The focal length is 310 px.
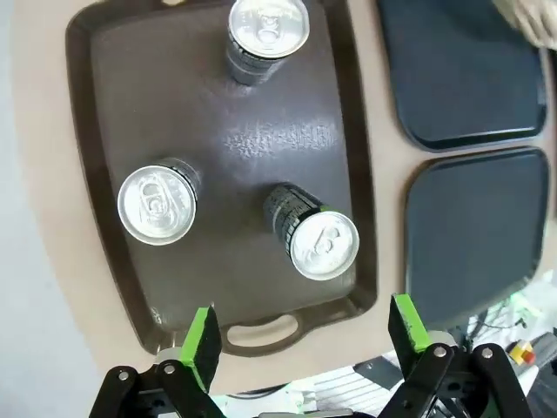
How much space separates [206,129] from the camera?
0.958 feet

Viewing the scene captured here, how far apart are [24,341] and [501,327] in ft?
3.63

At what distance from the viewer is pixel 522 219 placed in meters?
0.43

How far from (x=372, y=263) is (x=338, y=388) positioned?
1.442 feet

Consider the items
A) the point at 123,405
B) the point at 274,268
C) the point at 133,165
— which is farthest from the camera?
the point at 274,268

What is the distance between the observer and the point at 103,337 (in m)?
0.34

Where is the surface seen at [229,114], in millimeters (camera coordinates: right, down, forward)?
(-54, -109, 292)

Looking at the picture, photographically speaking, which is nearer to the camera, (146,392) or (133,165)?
(146,392)

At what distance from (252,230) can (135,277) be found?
142 millimetres

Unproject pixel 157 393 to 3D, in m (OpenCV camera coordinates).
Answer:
(-0.041, 0.054, 0.086)

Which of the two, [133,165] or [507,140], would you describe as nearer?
[133,165]

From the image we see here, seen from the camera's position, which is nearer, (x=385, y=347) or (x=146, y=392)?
(x=146, y=392)

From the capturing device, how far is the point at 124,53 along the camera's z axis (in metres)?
0.25

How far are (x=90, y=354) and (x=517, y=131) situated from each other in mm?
700

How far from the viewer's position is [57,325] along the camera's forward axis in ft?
1.04

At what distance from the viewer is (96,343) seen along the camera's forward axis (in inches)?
13.26

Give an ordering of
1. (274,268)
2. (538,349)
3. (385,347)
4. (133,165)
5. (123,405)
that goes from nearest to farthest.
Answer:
1. (123,405)
2. (133,165)
3. (274,268)
4. (385,347)
5. (538,349)

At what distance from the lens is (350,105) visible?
1.005 feet

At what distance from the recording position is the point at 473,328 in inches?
27.53

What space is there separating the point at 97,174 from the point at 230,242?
0.16m

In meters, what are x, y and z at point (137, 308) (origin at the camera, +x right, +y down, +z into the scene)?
(-0.165, 0.094, 0.320)

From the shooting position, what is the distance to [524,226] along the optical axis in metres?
0.44

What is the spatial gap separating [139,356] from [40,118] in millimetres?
311
